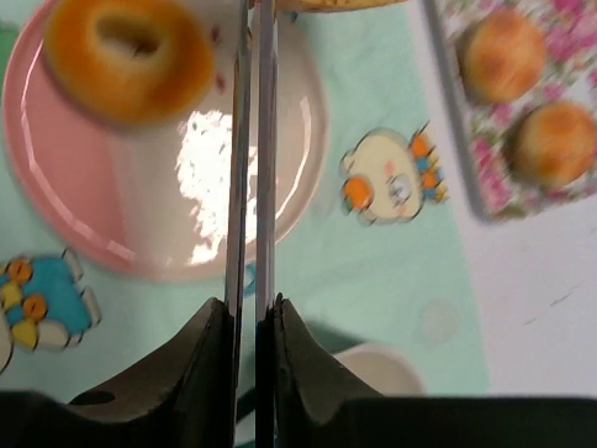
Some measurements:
From where this photo was taken, how far away is pixel (494, 17) (centimetres)?
37.2 cm.

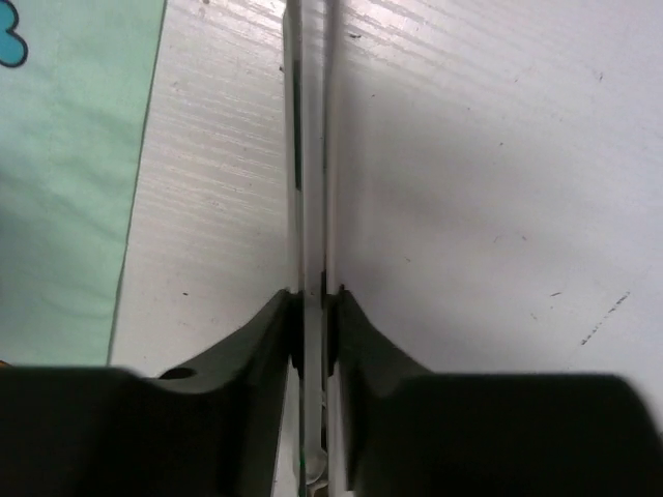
From where this photo was taken, how far away is pixel (396, 66) (centimetres)?
11.9 cm.

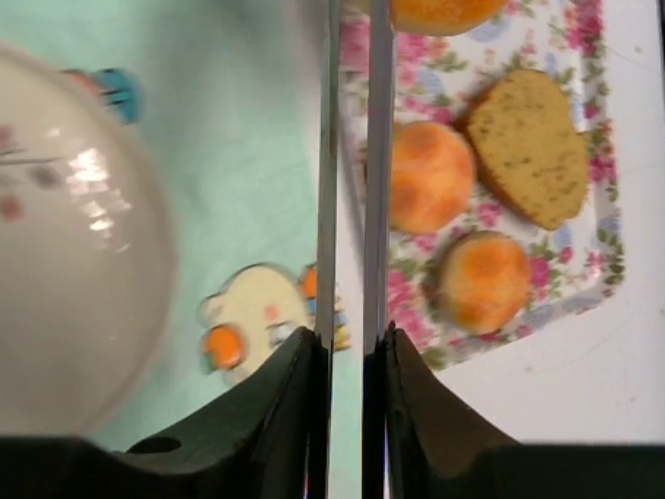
From where this photo was taken, how far away is pixel (404, 413) (centimetres)?
9.0 cm.

